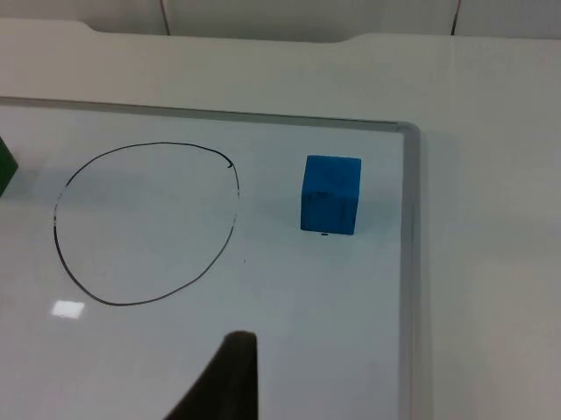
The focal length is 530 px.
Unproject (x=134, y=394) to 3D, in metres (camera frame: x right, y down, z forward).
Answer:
(-0.106, 0.124, 0.395)

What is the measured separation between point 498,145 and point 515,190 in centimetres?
6.5

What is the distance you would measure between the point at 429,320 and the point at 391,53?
389 mm

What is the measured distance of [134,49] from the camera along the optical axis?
0.71 meters

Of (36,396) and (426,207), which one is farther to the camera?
(426,207)

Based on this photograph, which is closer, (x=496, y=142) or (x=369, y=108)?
(x=496, y=142)

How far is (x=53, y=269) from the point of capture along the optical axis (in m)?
0.48

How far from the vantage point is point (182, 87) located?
651 mm

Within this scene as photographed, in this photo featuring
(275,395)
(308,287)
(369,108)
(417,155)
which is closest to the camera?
(275,395)

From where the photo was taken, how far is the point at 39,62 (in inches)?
27.64

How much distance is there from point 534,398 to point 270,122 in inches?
14.64

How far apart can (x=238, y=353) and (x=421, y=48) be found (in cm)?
65.9

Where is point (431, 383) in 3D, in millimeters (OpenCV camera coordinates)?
(111, 116, 391)

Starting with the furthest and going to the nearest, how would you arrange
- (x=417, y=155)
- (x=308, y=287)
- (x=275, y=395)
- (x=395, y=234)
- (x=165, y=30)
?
(x=165, y=30)
(x=417, y=155)
(x=395, y=234)
(x=308, y=287)
(x=275, y=395)

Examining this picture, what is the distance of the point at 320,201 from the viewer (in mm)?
456

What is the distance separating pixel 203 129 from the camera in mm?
594

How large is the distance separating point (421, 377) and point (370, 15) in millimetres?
508

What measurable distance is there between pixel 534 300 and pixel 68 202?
43.1 cm

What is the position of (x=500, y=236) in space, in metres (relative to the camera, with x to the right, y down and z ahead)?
(0.196, 0.010, 0.478)

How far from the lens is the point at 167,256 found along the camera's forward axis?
478mm

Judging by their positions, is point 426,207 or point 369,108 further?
point 369,108

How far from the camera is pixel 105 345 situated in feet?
1.39

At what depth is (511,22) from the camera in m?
0.70
